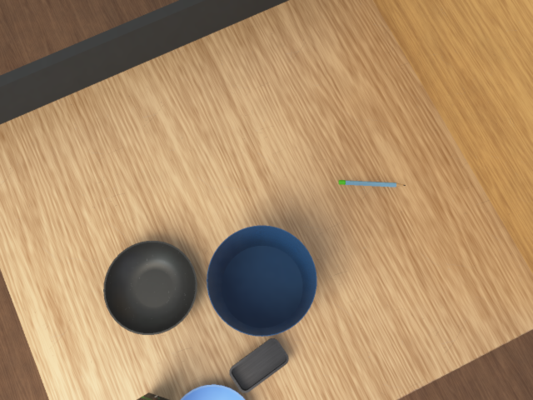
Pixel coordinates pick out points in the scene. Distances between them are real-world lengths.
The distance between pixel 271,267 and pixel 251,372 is 18.1 cm.
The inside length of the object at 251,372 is 9.1 cm.
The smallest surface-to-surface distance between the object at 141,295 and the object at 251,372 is 11.3 cm.
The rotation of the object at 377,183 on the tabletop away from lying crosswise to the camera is 3°.
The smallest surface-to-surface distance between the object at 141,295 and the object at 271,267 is 3.5 cm.
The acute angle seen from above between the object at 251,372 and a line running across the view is 35°.
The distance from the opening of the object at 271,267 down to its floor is 14.0 cm.
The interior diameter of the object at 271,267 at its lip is 16.5 cm.
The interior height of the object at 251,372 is 2.2 cm.
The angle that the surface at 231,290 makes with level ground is 0°.
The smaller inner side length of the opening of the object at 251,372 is 4.2 cm.
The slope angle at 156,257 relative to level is 36°.
